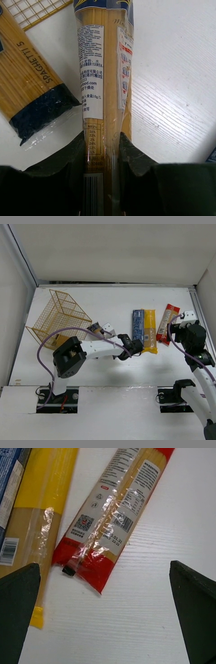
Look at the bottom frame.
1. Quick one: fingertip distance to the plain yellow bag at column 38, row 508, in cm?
Roughly 20.0 cm.
